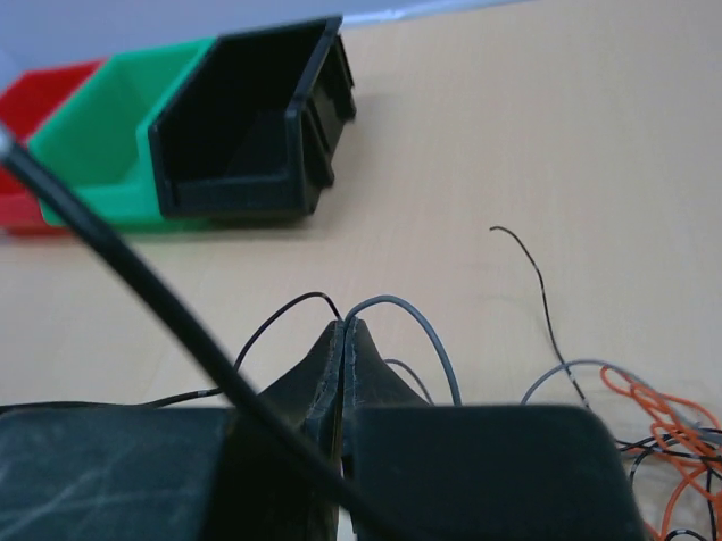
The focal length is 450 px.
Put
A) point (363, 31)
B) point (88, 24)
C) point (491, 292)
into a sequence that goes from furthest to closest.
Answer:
point (88, 24), point (363, 31), point (491, 292)

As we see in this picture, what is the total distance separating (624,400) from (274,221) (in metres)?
0.26

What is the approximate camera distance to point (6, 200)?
14.96 inches

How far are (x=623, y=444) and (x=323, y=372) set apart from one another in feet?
0.55

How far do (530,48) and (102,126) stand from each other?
0.40 metres

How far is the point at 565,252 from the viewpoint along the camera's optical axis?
26.5cm

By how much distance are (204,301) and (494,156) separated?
23.5 centimetres

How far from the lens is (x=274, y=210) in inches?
12.30

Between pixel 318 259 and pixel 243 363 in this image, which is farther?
pixel 318 259

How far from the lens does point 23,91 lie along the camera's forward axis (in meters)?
0.46

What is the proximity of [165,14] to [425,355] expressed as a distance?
616 mm

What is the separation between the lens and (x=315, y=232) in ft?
1.08

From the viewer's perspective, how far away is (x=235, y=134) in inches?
16.27

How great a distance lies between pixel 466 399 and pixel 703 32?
368 mm

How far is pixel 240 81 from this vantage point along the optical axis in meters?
0.42

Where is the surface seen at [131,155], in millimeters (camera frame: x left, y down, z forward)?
(230, -115, 448)

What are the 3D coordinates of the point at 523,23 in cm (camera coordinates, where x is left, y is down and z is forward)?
(-16.1, -24.5, 44.2)

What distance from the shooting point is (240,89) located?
0.42 metres

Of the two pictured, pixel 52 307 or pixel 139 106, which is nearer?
pixel 52 307

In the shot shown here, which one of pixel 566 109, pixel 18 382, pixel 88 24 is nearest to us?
pixel 18 382

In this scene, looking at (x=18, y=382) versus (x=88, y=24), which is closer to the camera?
(x=18, y=382)

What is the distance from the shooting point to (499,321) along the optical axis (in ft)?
0.82

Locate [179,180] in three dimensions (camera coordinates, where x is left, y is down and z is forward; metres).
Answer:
(0.138, -0.068, 0.340)
